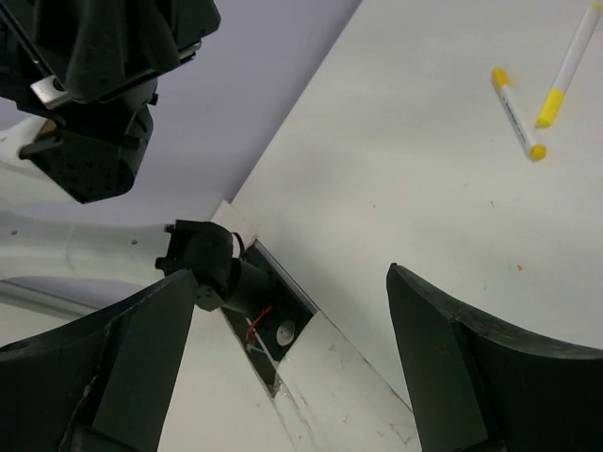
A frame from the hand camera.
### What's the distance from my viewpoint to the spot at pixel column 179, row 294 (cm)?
13

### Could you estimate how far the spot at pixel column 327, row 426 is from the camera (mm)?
343

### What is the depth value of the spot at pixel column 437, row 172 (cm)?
38

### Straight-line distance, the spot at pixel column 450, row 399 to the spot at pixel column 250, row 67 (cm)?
68

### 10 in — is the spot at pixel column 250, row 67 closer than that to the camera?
No.

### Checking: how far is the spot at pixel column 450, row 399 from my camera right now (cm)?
9

